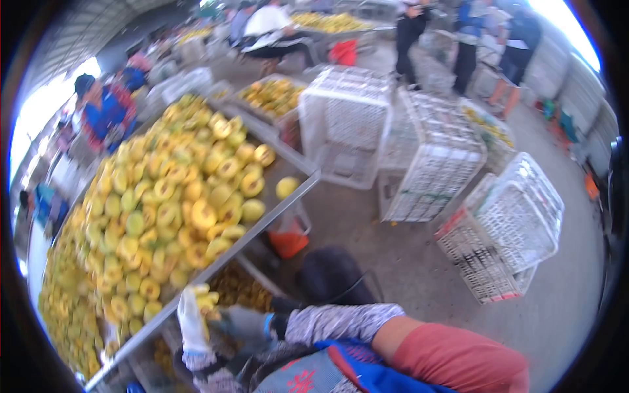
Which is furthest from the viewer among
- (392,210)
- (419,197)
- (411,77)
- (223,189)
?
(411,77)

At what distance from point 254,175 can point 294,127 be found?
51.6 centimetres

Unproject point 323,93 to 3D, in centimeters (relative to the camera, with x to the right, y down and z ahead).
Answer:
(2.2, -34.3, 66.5)

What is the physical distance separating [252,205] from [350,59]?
1788mm

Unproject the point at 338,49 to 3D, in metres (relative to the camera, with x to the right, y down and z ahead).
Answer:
(0.195, -1.324, 1.584)

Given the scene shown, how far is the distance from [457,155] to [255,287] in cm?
81.5

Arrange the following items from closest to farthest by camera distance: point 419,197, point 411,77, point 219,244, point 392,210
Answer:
1. point 219,244
2. point 419,197
3. point 392,210
4. point 411,77

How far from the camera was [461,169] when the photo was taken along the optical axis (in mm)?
557

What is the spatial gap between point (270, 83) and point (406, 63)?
1.109 meters

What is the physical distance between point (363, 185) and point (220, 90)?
1.173 meters

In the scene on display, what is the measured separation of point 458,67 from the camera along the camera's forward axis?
1.132 metres

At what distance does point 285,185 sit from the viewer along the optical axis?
0.544 meters

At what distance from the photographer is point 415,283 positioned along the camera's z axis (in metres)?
0.715

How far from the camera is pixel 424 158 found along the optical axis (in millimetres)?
535

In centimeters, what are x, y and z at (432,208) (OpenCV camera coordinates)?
(48.6, 8.4, 75.7)

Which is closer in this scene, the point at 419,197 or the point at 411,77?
the point at 419,197

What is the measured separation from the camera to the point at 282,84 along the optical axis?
108.7 centimetres

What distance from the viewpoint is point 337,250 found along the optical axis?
1.406ft

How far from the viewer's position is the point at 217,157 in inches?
21.99

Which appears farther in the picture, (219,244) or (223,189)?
(223,189)

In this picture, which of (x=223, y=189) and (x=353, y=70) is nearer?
(x=223, y=189)

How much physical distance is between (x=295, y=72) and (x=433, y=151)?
1.702 m

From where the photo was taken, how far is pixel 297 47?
148.8 centimetres
